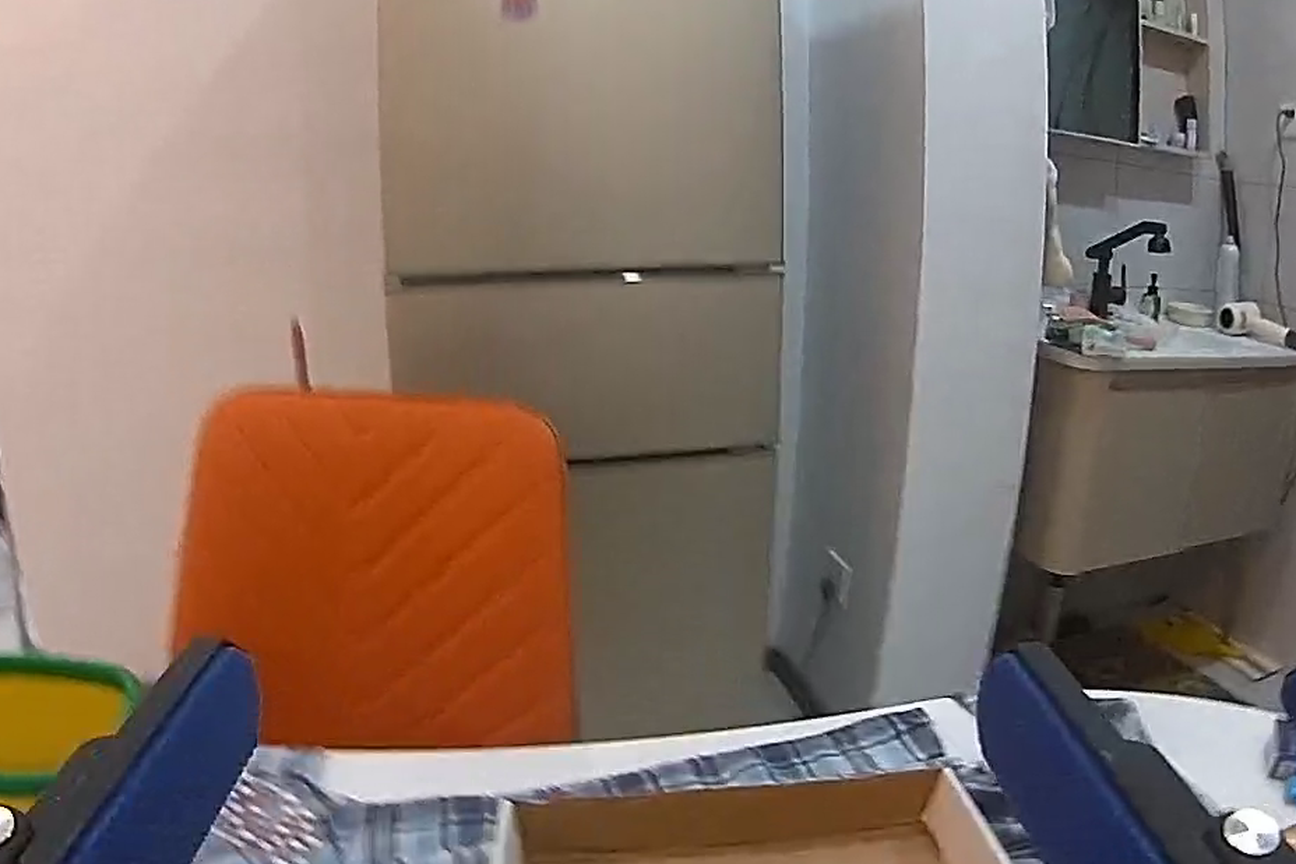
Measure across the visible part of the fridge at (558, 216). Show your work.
Actual size ≈ 50.7 cm
Endpoints: (384, 219), (782, 213)
Size in the image = √((782 − 384)² + (219 − 213)²) = 398 px
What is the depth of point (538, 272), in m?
1.056
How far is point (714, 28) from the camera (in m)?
1.020
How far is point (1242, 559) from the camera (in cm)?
174.1
